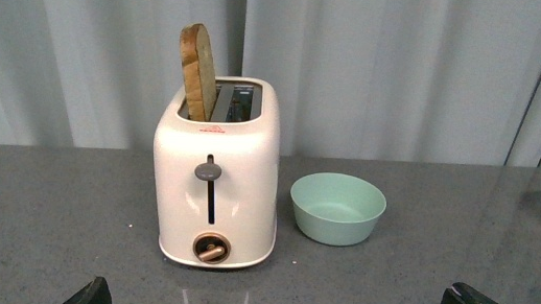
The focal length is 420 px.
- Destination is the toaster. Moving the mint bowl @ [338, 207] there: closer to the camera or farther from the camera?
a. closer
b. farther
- a. closer
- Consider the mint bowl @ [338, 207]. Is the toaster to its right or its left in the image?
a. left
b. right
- a. left
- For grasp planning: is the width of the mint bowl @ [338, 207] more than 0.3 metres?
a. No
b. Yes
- a. No
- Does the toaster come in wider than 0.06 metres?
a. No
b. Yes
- b. Yes
